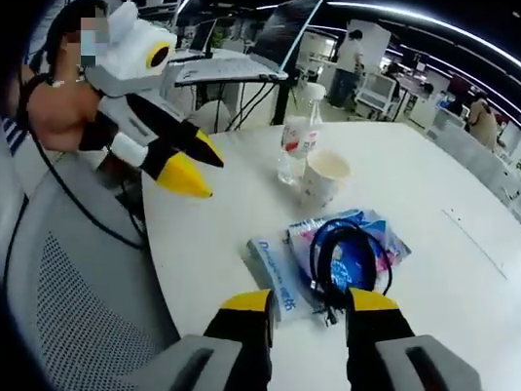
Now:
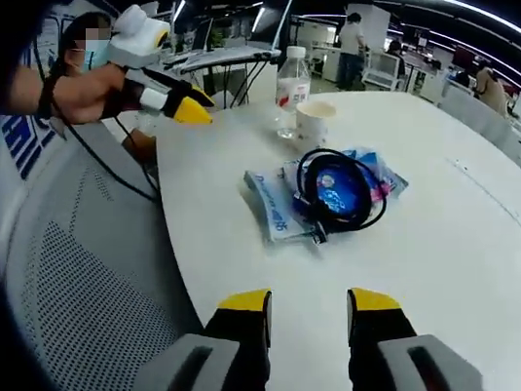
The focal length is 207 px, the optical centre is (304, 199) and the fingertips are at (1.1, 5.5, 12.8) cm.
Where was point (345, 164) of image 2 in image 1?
[357, 238]
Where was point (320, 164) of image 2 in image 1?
[333, 239]
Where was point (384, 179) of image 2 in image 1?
[389, 249]
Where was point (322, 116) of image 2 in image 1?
[335, 177]
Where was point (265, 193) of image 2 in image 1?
[272, 267]
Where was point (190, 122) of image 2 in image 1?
[180, 192]
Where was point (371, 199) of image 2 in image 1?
[376, 269]
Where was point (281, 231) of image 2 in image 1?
[290, 310]
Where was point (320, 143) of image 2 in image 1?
[328, 203]
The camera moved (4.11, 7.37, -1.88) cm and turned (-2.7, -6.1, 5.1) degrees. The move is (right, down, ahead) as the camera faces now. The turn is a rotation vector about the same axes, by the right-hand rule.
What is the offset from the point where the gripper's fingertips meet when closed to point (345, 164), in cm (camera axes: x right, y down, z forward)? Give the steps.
In image 1: (357, 238)
Lens distortion: small
With the camera's turn undone = (357, 238) rotated by (2.7, 6.1, -5.1) degrees = (384, 223)
Shift in y = 223 - 164 = 59 px
Pixels from centre = 223 - 199 = 24 px
Depth = (focal length * move down - pixels from centre * move ahead) / shift = (207 * 7.37 - 24 * (-1.88)) / 59 = (1525.59 - (-45.12)) / 59 = 1570.71 / 59 = 26.6 cm
Right of the camera = (x - centre x) * depth / focal length = (345 - 304) * 26.6 / 207 = 5.3 cm
Down from the camera = (y - centre y) * depth / focal length = (164 - 199) * 26.6 / 207 = -4.5 cm
From the fingertips = (right, down, depth) - fingertips = (5.3, -4.5, 26.6) - (1.1, 5.5, 12.8) = (4.2, -10.0, 13.8) cm
Between the fingers? no
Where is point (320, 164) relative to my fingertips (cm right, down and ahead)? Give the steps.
In image 1: (333, 239)
Lens distortion: small
With the camera's turn undone = (333, 239) rotated by (2.7, 6.1, -5.1) degrees = (359, 226)
Shift in y = 226 - 164 = 62 px
Pixels from centre = 226 - 199 = 27 px
Depth = (focal length * move down - pixels from centre * move ahead) / shift = (207 * 7.37 - 27 * (-1.88)) / 62 = (1525.59 - (-50.76)) / 62 = 1576.35 / 62 = 25.4 cm
Right of the camera = (x - centre x) * depth / focal length = (320 - 304) * 25.4 / 207 = 2.0 cm
Down from the camera = (y - centre y) * depth / focal length = (164 - 199) * 25.4 / 207 = -4.3 cm
From the fingertips = (right, down, depth) - fingertips = (2.0, -4.3, 25.4) - (1.1, 5.5, 12.8) = (0.9, -9.8, 12.6) cm
Between the fingers? no
